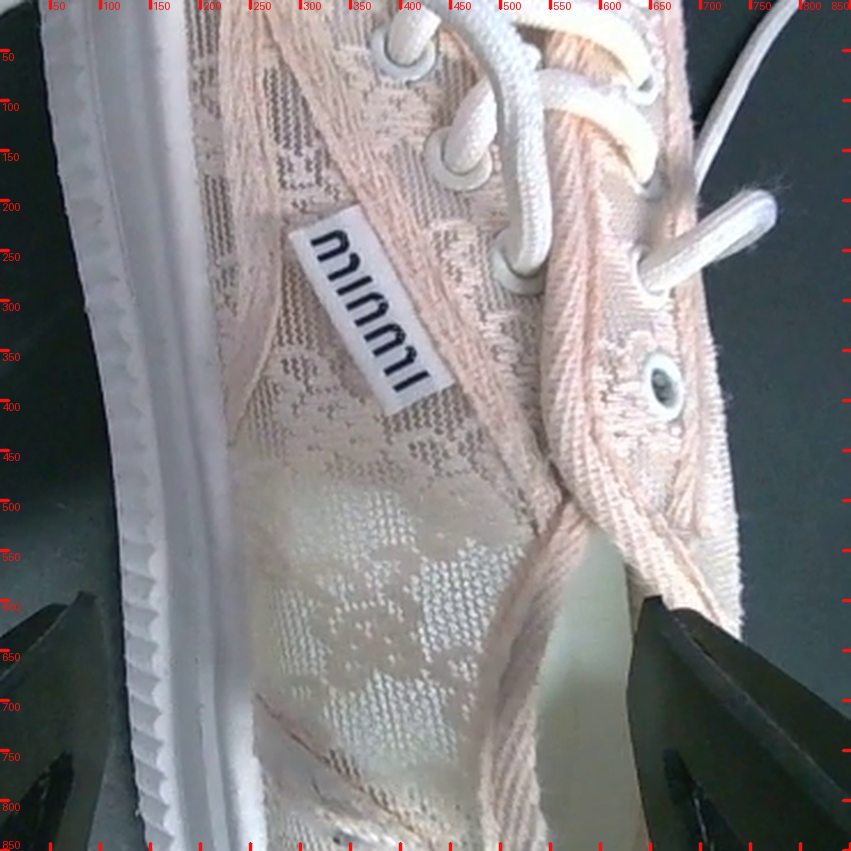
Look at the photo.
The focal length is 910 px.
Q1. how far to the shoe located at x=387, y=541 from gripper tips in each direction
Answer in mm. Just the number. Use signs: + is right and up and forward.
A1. 2, 4, 15

